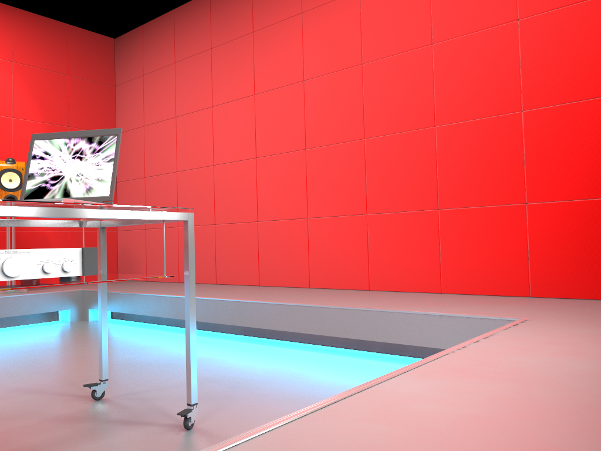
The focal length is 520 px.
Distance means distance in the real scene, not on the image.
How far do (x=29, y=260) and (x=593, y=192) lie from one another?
2.50m

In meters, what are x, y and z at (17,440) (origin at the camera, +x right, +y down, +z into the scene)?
(-0.85, 0.65, 1.57)

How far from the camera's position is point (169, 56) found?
15.8 feet

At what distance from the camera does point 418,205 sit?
319 cm

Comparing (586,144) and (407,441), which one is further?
(586,144)

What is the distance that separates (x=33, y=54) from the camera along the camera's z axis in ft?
15.6

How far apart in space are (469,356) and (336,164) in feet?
7.62

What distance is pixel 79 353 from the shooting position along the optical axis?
287 centimetres

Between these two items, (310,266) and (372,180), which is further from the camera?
(310,266)

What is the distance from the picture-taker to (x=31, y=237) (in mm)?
4670

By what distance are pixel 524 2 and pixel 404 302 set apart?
1738mm

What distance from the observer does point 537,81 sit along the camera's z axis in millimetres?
2758

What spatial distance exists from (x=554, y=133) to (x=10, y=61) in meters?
4.43

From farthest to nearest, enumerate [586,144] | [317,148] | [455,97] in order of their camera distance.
1. [317,148]
2. [455,97]
3. [586,144]

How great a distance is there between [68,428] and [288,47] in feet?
9.98

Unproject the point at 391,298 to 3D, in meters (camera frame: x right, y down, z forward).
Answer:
(0.51, 0.41, 2.90)

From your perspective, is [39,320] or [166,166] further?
[166,166]

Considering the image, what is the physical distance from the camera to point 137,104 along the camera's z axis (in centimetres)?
512

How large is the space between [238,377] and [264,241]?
1851mm

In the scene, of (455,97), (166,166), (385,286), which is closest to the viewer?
(455,97)

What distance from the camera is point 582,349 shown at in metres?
1.46

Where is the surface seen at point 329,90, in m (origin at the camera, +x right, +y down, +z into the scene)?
(0.20, -0.94, 3.63)

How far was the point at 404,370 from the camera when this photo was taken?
4.12ft
